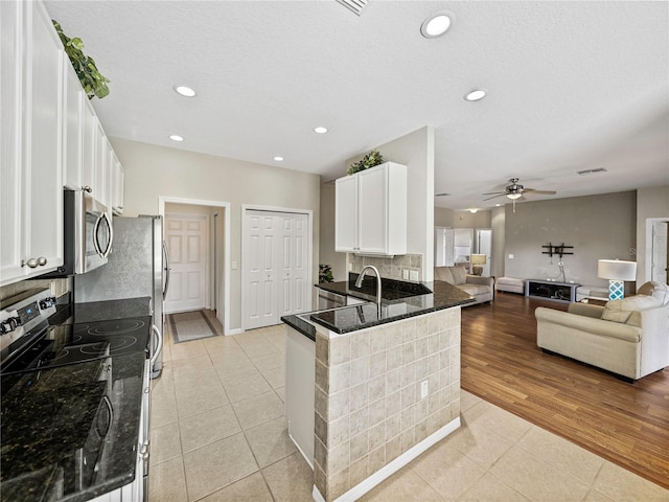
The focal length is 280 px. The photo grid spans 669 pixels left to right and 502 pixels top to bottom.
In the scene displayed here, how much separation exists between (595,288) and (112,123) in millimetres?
9563

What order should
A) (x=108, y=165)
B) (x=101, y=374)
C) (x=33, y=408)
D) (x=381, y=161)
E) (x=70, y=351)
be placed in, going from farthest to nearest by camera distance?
(x=381, y=161), (x=108, y=165), (x=70, y=351), (x=101, y=374), (x=33, y=408)

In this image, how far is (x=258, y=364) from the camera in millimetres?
3295

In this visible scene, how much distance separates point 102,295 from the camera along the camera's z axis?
2475 millimetres

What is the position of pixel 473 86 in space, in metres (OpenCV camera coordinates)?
(1.08, -1.28, 2.16)

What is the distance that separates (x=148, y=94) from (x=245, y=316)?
313 centimetres

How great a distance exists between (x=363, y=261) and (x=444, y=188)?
11.4 ft

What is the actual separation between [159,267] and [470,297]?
2.92 metres

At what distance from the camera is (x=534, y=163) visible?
14.0ft

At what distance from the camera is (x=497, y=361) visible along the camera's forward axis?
347cm

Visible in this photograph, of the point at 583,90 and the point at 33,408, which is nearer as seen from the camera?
the point at 33,408

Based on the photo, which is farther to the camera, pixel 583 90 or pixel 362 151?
pixel 362 151

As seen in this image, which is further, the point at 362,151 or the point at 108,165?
the point at 362,151

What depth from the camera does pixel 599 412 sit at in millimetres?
2447

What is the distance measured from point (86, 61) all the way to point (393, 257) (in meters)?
2.94

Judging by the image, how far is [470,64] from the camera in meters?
1.88

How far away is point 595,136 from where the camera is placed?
3119 mm

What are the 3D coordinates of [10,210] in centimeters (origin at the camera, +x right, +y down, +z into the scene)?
(-92, -11, 79)

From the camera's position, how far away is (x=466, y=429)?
220 centimetres

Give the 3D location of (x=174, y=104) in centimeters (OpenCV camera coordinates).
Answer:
(-144, -132, 251)

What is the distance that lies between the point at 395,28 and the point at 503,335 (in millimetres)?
4533

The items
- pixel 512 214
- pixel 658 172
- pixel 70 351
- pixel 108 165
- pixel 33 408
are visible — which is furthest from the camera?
pixel 512 214

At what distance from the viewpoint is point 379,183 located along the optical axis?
3.07 meters
